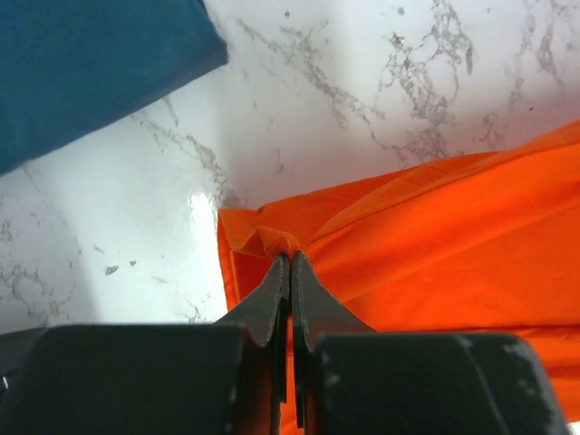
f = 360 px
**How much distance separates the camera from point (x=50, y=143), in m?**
The camera is 0.201 m from point (x=50, y=143).

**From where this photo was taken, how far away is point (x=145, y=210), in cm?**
It's about 24.2 cm away.

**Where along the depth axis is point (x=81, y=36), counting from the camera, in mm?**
187 mm.

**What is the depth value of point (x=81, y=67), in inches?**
Point (x=81, y=67) sits about 7.4 in away.

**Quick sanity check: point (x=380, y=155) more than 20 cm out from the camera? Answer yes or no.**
yes

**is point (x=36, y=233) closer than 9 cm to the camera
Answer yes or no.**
no

